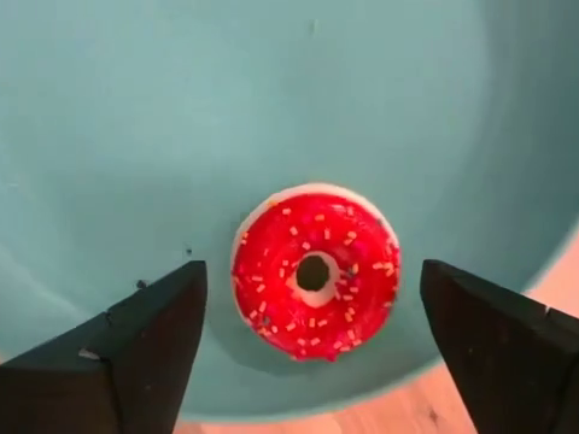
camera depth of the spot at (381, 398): 0.139 m
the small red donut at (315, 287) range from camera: 0.112 m
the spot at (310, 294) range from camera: 0.110 m
